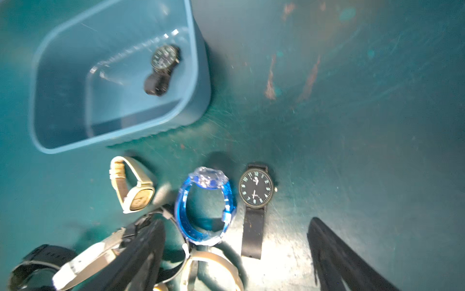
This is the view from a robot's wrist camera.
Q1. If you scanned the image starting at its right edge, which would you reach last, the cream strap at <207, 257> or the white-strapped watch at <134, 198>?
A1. the white-strapped watch

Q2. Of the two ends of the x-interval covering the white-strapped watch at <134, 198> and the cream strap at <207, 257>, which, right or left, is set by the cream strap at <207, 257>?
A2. right

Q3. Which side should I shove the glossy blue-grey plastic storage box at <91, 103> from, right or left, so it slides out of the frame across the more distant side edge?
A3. left

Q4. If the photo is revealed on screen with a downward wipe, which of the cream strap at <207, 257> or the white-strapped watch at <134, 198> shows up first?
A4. the white-strapped watch

